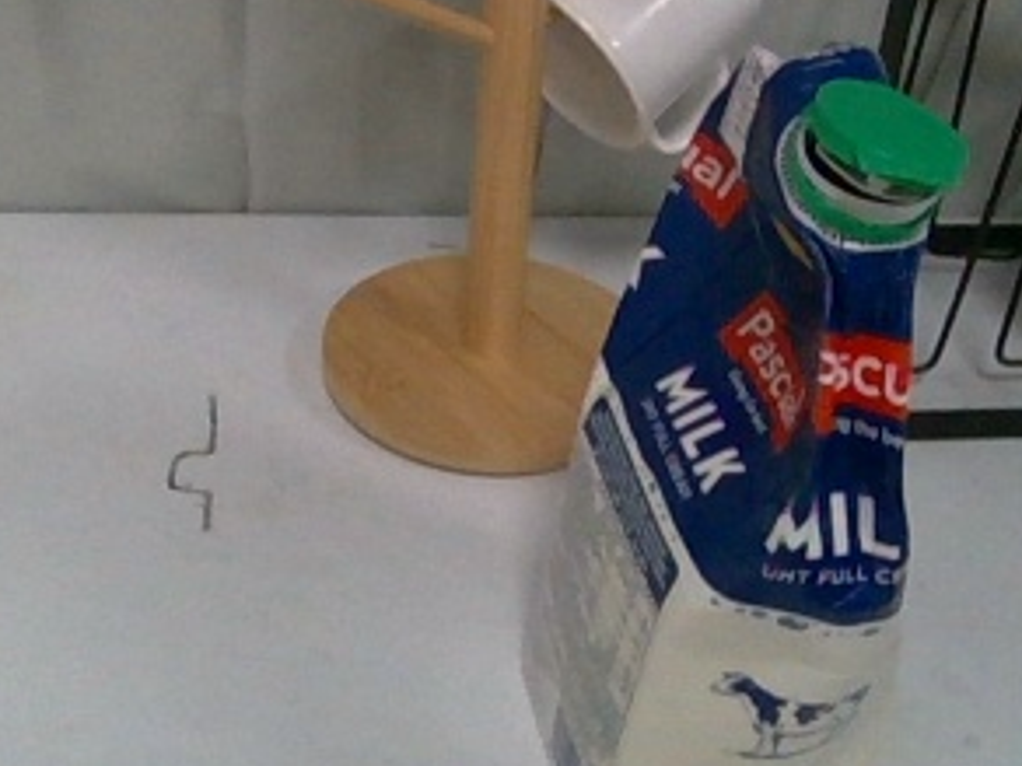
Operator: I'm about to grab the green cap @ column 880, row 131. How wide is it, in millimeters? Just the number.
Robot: 30
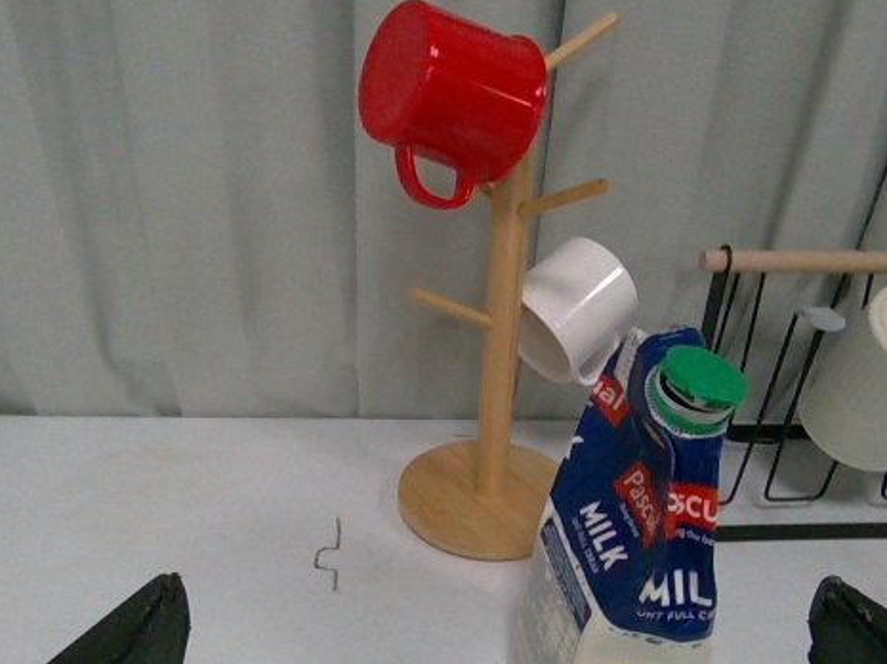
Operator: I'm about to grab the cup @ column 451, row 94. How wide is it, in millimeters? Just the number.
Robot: 91
